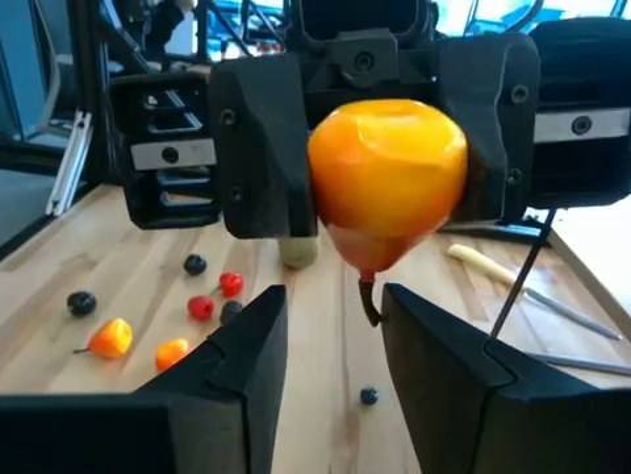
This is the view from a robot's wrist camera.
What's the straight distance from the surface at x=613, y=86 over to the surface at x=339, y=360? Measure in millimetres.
311 millimetres
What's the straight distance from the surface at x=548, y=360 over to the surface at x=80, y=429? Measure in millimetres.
489 millimetres
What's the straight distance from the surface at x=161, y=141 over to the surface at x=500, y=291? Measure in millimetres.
485 millimetres
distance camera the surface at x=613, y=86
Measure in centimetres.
14.1 centimetres
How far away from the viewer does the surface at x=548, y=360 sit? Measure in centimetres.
43.8 centimetres
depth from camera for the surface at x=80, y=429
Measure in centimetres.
3.4 centimetres
